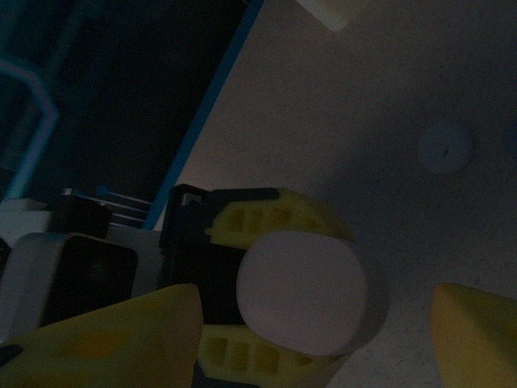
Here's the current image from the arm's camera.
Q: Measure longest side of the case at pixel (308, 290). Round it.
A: 6 centimeters
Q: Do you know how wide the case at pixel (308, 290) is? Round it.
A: 4 centimeters
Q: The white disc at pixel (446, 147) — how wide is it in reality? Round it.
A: 5 centimeters
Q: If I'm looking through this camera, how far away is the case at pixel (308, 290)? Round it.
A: 13 centimeters
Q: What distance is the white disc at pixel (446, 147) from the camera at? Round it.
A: 34 centimeters
